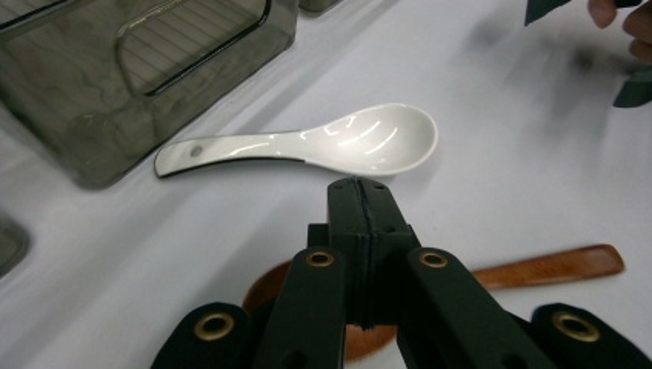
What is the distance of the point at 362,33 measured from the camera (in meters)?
0.234

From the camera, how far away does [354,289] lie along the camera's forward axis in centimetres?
7.9

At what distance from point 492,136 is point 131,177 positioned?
0.662ft

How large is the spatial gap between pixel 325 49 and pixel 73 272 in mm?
181

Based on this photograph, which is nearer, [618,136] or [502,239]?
[502,239]

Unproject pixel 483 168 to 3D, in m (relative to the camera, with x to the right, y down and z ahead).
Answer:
(0.091, -0.009, 0.192)

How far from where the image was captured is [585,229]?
0.597 feet

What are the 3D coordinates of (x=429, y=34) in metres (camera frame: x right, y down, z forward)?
(0.077, -0.112, 0.248)

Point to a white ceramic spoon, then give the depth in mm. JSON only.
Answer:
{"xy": [323, 143], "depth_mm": 165}

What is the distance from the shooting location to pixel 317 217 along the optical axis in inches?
6.23

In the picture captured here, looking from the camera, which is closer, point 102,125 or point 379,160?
point 102,125

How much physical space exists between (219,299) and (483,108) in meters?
0.194

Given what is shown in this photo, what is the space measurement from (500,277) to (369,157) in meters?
0.081

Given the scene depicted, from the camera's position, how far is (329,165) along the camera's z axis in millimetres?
161

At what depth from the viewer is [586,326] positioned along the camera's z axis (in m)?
0.055

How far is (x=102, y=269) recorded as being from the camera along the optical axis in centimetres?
13.1

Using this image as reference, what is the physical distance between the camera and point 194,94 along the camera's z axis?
0.161 m

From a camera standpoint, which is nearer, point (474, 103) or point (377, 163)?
point (377, 163)
